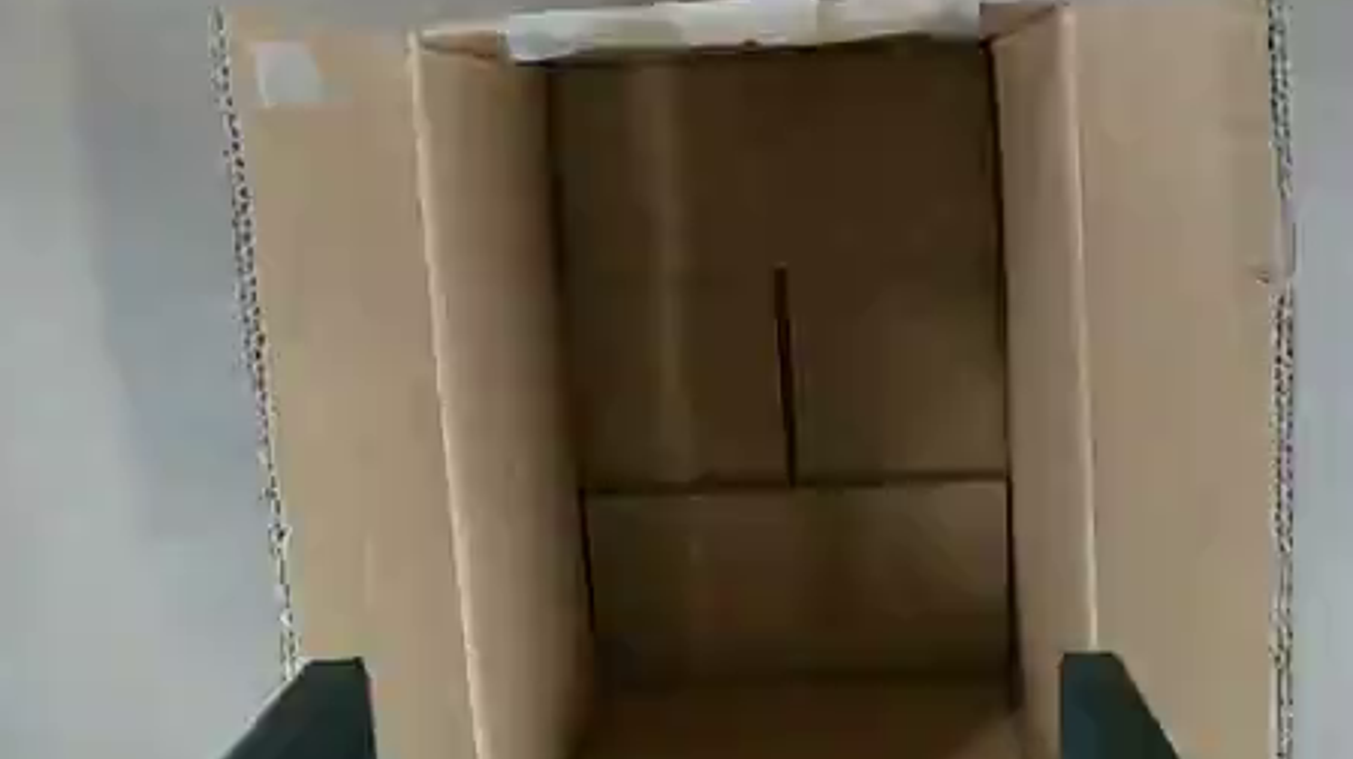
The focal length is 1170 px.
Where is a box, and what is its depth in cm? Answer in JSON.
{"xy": [769, 368], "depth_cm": 61.5}
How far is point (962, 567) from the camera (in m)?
0.624
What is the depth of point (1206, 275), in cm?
35.8
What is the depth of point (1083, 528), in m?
0.408
